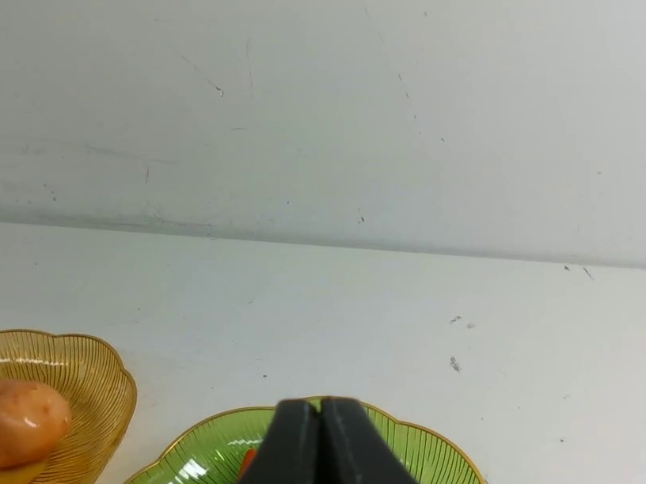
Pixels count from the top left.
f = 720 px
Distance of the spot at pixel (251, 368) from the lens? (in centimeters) About 64.1 centimeters.
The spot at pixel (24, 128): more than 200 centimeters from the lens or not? no
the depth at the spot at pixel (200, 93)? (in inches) I'd say 30.7 inches.
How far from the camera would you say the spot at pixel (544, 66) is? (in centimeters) 67.5 centimeters or so.
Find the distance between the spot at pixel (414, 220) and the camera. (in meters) Looks like 0.799 meters.
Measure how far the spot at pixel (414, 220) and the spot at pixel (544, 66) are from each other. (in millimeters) I get 210 millimeters.
